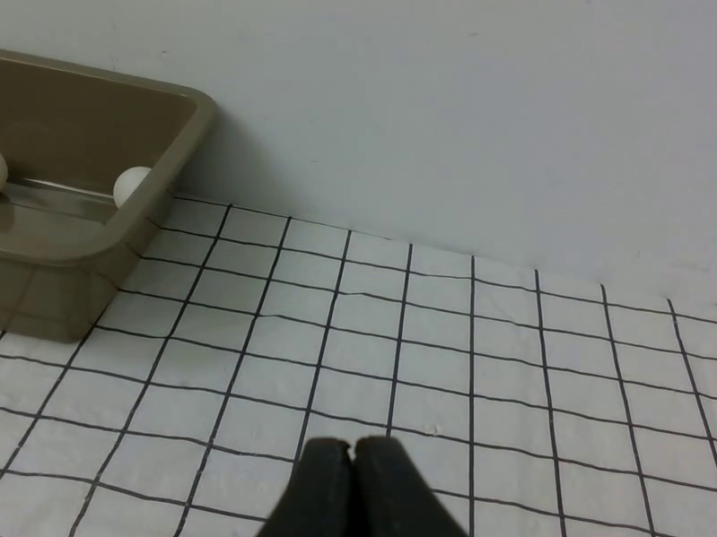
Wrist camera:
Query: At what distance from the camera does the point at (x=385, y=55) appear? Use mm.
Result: 554 mm.
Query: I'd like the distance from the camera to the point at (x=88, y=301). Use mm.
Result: 468 mm.
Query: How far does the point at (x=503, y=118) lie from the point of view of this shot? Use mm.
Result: 566 mm.
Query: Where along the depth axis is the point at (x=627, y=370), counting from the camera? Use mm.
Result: 543 mm.
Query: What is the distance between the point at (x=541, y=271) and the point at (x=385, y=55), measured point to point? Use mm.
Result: 203 mm.
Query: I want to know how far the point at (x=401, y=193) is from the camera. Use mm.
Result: 612 mm.
